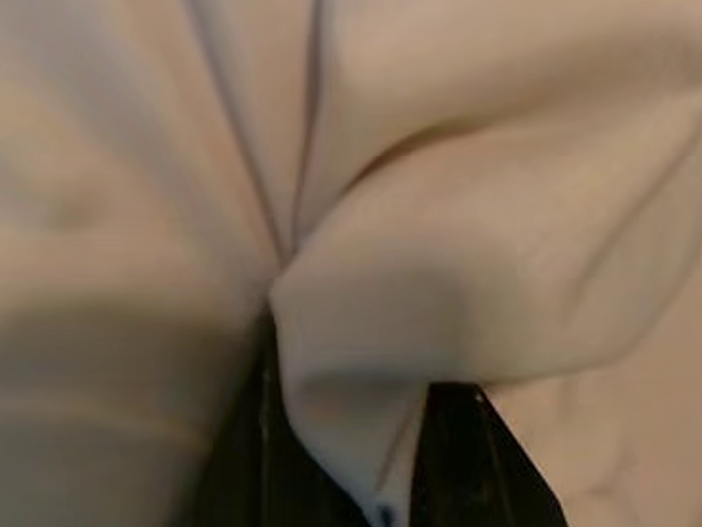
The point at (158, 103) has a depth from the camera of 7.6 centimeters.
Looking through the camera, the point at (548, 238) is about 6.9 centimeters away.
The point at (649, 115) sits 7.7 centimeters from the camera.
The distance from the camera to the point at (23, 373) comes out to 7.4 centimeters.
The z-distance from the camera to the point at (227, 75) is 7.6 centimeters.
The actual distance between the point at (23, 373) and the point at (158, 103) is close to 3.0 centimeters.
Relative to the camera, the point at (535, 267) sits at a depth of 6.9 centimeters.
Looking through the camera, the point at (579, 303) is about 7.6 centimeters away.
